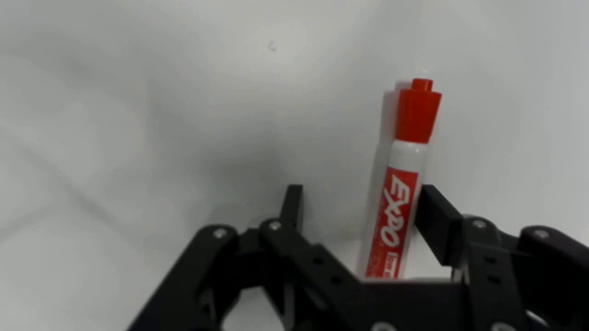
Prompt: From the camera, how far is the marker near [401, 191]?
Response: 15.9 centimetres from the camera.

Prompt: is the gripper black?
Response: Yes, it's black.

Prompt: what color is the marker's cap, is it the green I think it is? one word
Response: Red

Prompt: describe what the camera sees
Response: A red and white Expo marker lies on a pale surface, with the black gripper's fingers reaching in from the bottom of the frame.

